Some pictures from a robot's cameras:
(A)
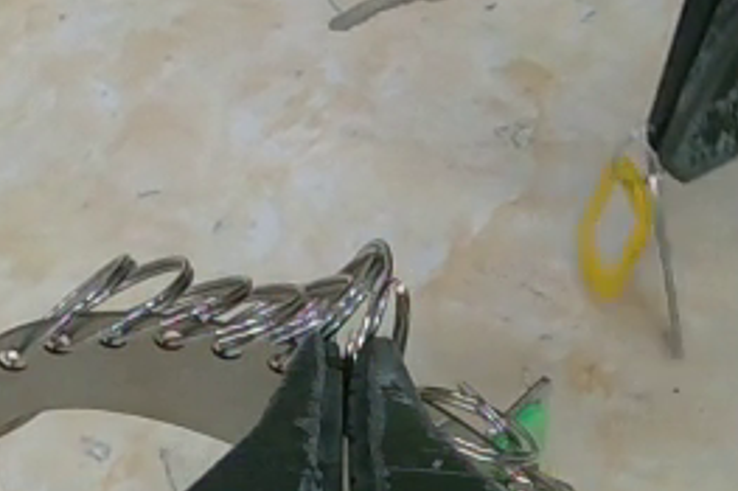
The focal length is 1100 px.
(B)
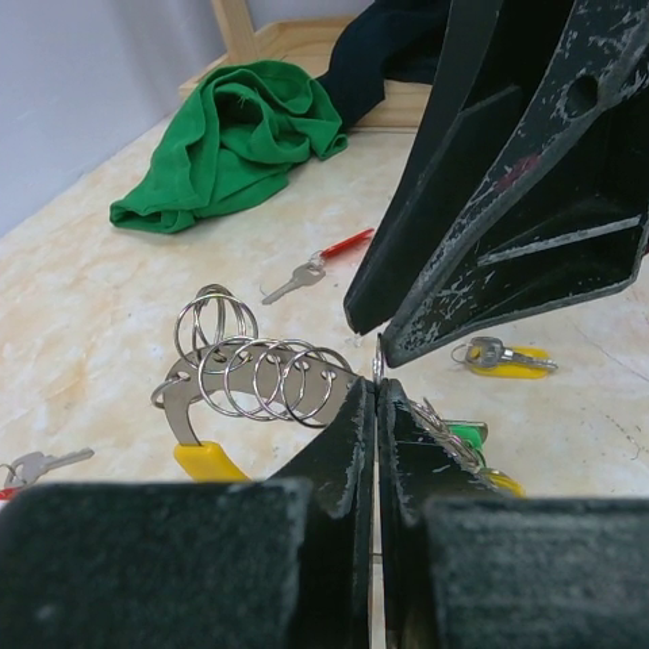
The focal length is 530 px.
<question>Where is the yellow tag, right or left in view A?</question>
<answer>right</answer>
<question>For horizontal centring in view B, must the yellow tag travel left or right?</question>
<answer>right</answer>
